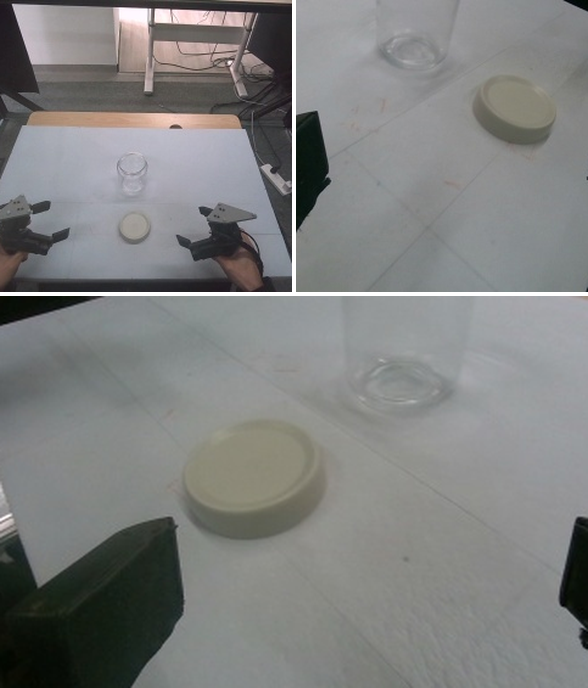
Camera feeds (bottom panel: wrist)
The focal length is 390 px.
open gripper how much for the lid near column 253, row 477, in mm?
79 mm
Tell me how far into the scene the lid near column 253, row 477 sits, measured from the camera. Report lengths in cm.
21.8 cm
